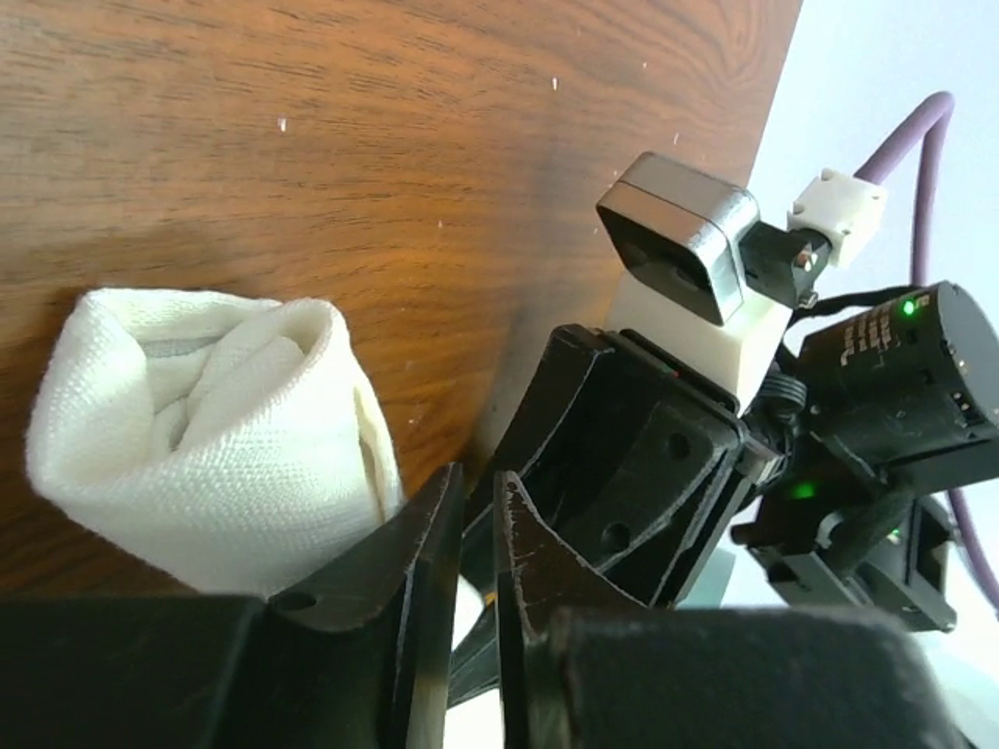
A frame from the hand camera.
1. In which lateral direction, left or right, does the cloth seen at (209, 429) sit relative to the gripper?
From what I can see, left.
